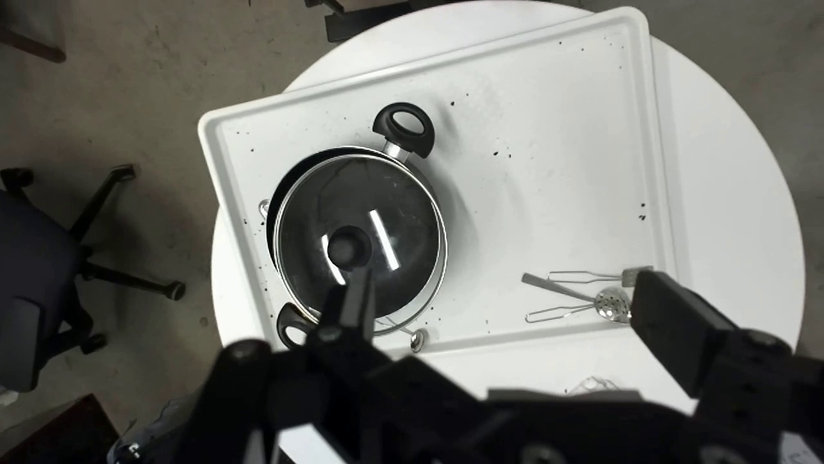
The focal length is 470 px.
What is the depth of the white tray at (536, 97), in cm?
70.9
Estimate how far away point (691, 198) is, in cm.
65.4
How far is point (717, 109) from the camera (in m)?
0.625
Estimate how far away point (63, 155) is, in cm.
176.4
